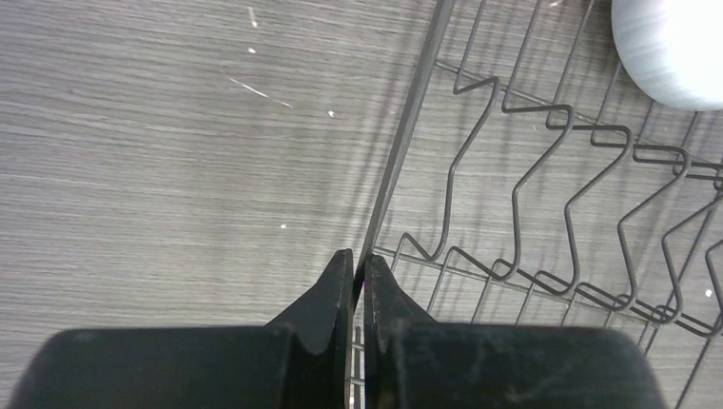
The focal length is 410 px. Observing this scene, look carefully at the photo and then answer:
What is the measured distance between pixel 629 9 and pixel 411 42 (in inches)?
4.71

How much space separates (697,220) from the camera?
28.9cm

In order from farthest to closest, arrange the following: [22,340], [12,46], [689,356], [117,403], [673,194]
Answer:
[689,356] > [673,194] > [22,340] > [12,46] > [117,403]

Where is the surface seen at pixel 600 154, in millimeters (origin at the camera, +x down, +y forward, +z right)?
(-33, 270, 159)

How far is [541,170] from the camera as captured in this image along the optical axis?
26.7cm

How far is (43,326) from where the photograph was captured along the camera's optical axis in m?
0.241

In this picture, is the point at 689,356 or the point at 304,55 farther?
the point at 689,356

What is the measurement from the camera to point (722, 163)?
0.285 meters

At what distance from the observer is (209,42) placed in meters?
0.228

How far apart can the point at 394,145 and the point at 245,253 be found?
0.112 m

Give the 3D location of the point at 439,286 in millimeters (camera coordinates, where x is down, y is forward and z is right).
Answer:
(54, 270, 52)

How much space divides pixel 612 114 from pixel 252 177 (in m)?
0.233

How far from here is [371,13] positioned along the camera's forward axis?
0.237 m

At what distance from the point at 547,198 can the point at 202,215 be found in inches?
8.62

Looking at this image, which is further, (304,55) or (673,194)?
(673,194)

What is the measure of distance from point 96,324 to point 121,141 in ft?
0.366

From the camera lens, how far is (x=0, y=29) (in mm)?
213

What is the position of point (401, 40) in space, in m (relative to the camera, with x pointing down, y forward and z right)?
(-0.096, 0.241, 0.024)

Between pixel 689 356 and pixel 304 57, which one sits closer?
pixel 304 57

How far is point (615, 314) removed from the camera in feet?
0.960

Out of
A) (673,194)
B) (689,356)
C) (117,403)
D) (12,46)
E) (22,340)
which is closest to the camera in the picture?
(117,403)

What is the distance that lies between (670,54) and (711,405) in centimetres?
28.4

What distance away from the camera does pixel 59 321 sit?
0.241 metres
